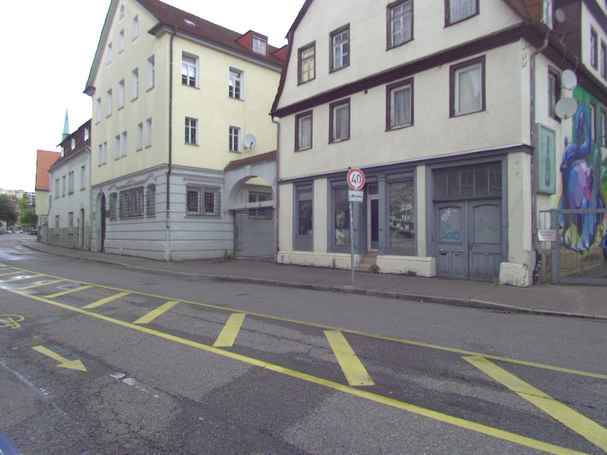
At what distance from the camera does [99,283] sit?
38.7 feet

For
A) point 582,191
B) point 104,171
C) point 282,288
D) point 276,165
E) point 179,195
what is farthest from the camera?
point 104,171

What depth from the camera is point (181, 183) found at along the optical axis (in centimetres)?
1946

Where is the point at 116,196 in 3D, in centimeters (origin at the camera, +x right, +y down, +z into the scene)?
(-1141, -186, 2404)

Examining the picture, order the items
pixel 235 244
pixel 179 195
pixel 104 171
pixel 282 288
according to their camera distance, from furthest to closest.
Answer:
pixel 104 171 > pixel 235 244 > pixel 179 195 > pixel 282 288

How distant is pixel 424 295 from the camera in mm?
9522

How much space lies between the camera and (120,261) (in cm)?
1940

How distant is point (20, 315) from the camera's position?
6.96 m

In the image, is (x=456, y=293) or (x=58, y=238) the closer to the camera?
(x=456, y=293)

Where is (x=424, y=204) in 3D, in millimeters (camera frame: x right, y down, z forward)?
(3814, -701, 12612)

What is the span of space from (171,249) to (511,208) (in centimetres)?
1454

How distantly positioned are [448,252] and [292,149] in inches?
314

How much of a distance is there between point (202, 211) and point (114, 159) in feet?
25.7

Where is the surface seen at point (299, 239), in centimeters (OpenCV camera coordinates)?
(-18, 50, 1671)

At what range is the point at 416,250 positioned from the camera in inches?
505

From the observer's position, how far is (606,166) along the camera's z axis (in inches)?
627

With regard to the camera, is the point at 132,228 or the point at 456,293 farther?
the point at 132,228

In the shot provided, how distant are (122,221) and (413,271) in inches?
690

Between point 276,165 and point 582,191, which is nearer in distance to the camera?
point 582,191

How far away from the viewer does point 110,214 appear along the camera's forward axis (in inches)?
964

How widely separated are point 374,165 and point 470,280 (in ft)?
16.2

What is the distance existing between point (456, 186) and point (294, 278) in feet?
21.4

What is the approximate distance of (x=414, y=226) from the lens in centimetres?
1310
